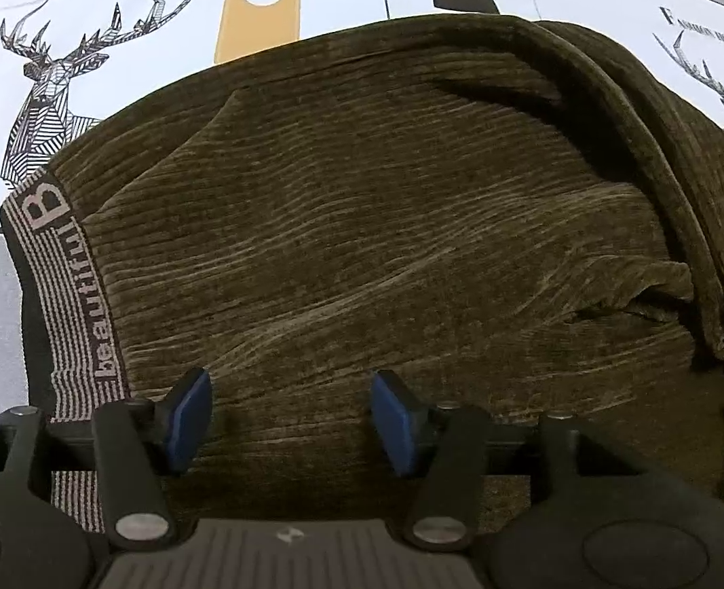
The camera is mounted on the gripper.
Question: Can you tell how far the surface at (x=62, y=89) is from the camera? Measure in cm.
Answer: approx. 29.7 cm

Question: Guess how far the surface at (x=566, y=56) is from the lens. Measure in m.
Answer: approx. 0.262 m

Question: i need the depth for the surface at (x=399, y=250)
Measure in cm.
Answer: approx. 25.7 cm

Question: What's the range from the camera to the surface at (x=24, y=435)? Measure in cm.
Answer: approx. 7.6 cm

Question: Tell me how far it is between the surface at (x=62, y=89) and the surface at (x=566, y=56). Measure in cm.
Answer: approx. 34.2 cm

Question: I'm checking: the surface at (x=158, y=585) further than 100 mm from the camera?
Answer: no

